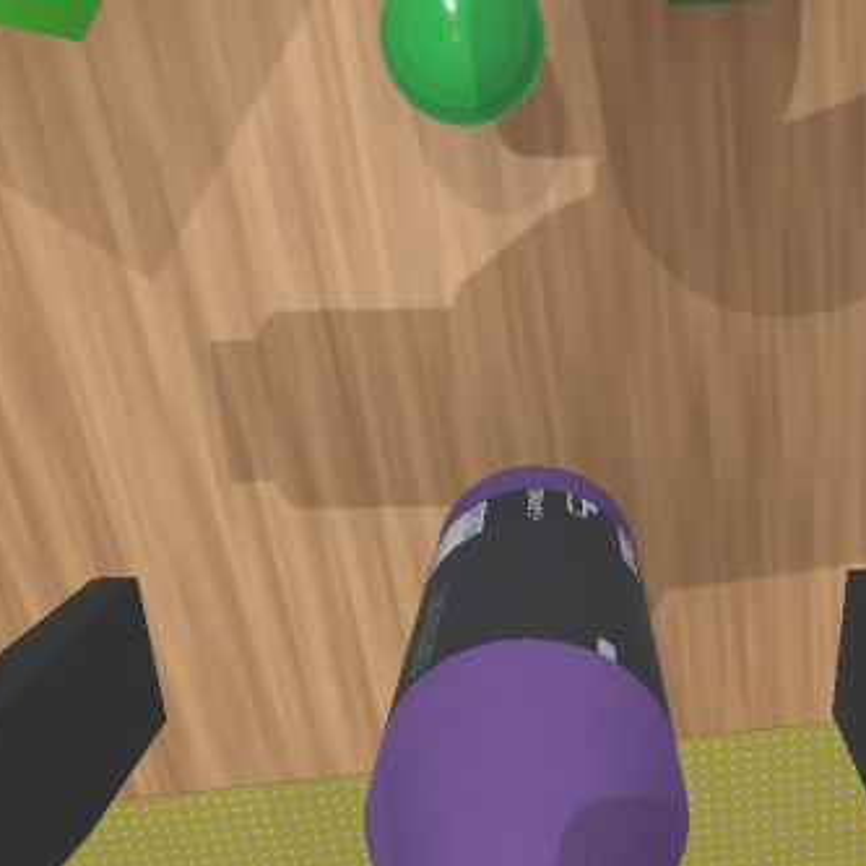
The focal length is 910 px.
the spot at pixel (271,557) horizontal side vs hand: left
distance from fingertips to the bottle at (529,729): 1.6 cm
lateral correction for the ball at (461,55): left: 0.9 cm
TCP to the ball at (461,55) along tool axis: 7.3 cm
jaws-to-spot at pixel (695,188) translation: right: 3.5 cm; up: 4.5 cm; forward: 10.3 cm
